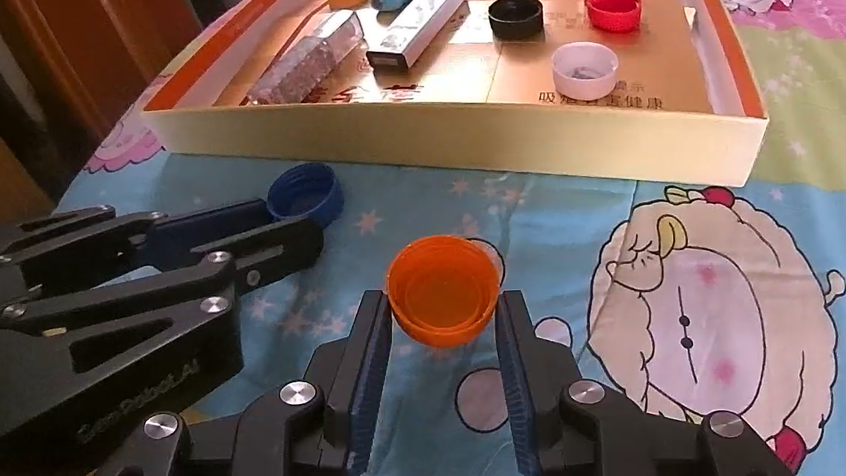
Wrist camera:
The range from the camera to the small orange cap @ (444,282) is 12.2 cm.
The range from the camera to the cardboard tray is 15.7 cm.
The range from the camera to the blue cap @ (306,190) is 18.5 cm.
